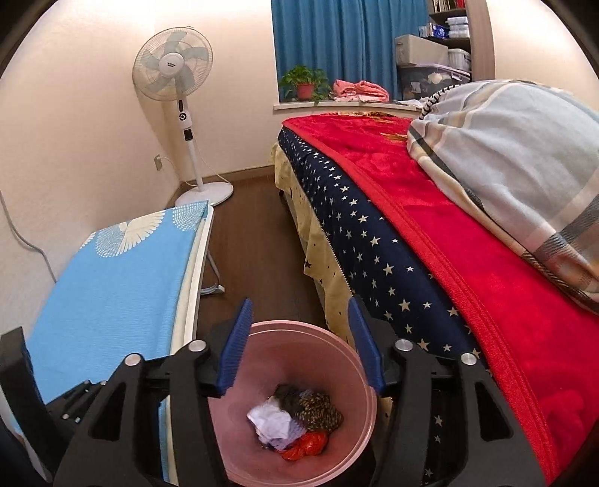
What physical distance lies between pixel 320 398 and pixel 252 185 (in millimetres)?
1385

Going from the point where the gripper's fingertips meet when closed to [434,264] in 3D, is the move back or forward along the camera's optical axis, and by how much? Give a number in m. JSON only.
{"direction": "forward", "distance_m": 0.049}

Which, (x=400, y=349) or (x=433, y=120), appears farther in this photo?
(x=433, y=120)

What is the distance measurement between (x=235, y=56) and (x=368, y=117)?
0.953 meters

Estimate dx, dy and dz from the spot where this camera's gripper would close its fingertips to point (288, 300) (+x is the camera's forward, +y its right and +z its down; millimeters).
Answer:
(646, -39, 148)

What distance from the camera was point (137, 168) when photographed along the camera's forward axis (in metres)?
0.886

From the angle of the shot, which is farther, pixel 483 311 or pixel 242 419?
pixel 242 419

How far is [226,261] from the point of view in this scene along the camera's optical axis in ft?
3.095

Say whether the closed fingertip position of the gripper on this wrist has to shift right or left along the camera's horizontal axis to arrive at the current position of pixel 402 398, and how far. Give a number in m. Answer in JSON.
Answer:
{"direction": "right", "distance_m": 0.028}

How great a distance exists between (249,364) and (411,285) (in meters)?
0.296

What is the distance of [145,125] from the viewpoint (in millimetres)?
933

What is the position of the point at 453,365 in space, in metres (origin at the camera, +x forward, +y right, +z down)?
(0.063, 0.058, 0.044)

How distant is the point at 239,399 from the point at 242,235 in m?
0.810

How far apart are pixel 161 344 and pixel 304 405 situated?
277mm

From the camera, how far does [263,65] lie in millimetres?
1113

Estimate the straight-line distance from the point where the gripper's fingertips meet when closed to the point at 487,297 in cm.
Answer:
14.9

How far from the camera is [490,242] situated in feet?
0.574

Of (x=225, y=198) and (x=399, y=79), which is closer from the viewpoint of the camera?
(x=225, y=198)

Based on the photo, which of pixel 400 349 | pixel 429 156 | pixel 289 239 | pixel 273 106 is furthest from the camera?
pixel 273 106

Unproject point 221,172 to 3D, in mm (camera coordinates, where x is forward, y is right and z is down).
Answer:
(1493, -544, -517)

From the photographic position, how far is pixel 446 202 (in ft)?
0.772

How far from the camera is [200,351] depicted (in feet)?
0.230

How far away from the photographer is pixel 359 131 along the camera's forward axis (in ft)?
1.940

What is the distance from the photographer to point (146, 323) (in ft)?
0.941

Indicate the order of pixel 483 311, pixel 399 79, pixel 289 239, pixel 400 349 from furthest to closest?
pixel 399 79 > pixel 289 239 > pixel 483 311 > pixel 400 349

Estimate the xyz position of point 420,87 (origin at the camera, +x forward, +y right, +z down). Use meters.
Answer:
(1.550, 1.138, -1.482)

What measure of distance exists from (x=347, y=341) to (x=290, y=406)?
0.180 m
